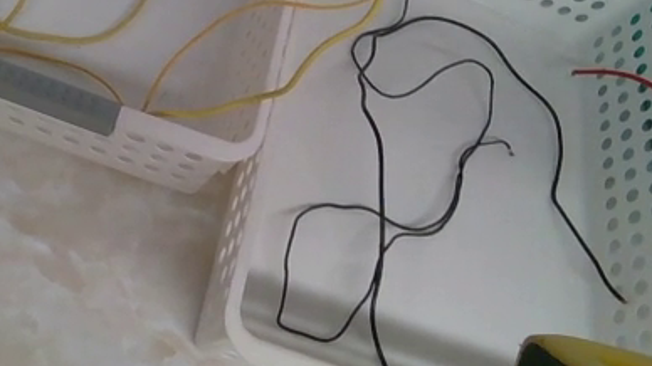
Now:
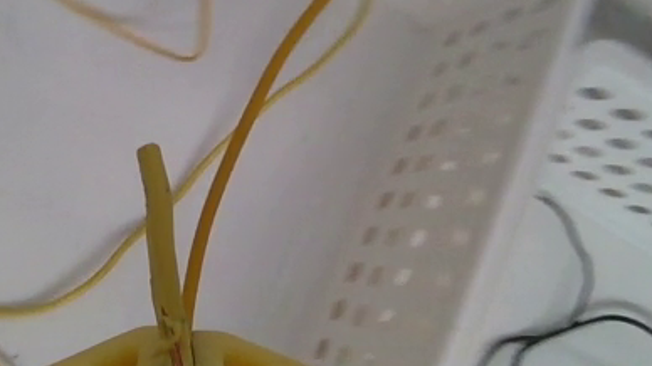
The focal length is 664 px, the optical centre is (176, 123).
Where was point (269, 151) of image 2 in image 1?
out of view
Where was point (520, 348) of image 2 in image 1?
[375, 36]
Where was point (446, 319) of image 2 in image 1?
out of view
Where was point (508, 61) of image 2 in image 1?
out of view
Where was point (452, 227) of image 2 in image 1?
out of view
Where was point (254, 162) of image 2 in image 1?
out of view
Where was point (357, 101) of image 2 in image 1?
out of view
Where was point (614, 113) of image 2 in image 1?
out of view
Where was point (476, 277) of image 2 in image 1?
out of view
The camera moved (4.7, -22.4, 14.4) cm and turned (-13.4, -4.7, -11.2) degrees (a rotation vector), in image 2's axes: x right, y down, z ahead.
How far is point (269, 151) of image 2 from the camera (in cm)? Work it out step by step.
Same point in image 1: out of view, so can't triangulate
Depth: about 26.2 cm
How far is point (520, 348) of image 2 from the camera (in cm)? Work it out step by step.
Same point in image 1: (375, 36)
Lens distortion: small
Without the rotation = (375, 36) rotated by (13.4, 4.7, 11.2) degrees = (479, -84)
Parallax in y = -84 - 348 = -432 px
Pixels from centre = -84 - 123 = -207 px
Depth = (focal length * move down - pixels from centre * move ahead) / parallax = (664 * (-22.4) - (-207) * 14.4) / (-432) = (-14873.6 - (-2980.8)) / (-432) = -11892.8 / (-432) = 27.5 cm
